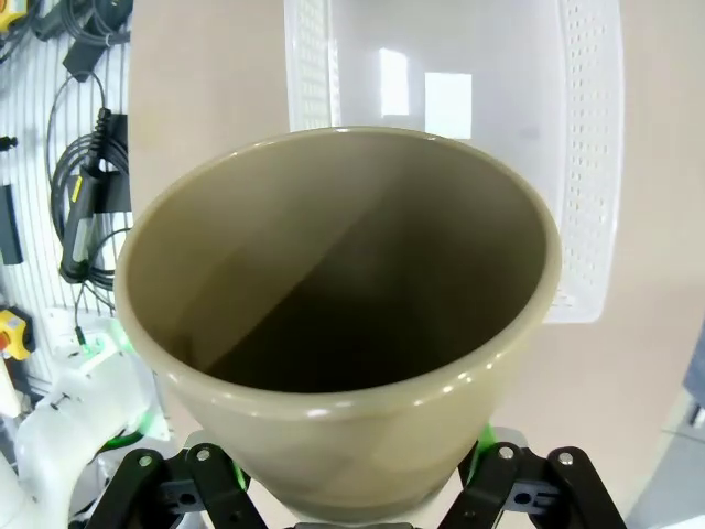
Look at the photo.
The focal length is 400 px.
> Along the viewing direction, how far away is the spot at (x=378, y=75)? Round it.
approx. 28 centimetres
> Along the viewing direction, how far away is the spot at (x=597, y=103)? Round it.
approx. 25 centimetres
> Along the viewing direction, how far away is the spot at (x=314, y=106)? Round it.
approx. 28 centimetres
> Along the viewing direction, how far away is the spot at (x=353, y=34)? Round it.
approx. 27 centimetres
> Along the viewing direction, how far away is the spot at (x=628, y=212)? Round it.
approx. 29 centimetres
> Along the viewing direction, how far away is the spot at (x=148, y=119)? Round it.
approx. 31 centimetres
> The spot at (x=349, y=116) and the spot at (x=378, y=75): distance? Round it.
approx. 4 centimetres
